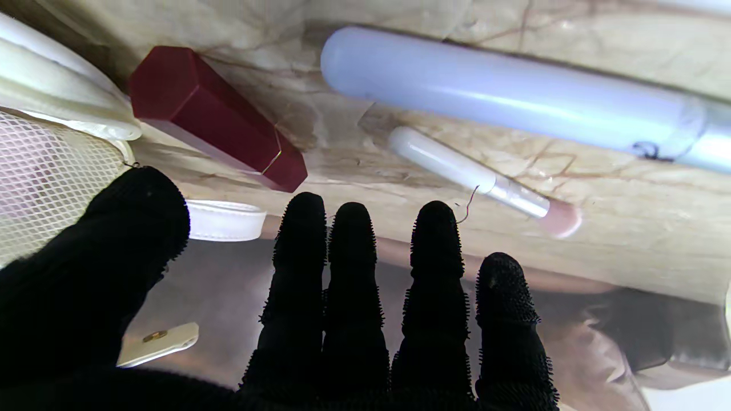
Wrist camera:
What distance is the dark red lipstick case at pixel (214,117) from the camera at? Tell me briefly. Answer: Somewhere near 3.7 inches.
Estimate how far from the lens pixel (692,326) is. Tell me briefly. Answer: Depth: 16.0 inches.
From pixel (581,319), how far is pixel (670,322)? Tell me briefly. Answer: Straight line: 4.9 inches.
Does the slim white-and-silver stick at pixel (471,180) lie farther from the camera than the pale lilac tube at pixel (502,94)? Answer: Yes.
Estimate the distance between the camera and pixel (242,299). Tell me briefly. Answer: Depth: 15.3 inches.
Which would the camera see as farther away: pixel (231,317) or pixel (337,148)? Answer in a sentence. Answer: Pixel (231,317) is further.
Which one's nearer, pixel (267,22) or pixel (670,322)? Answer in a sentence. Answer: Pixel (267,22) is the nearer one.
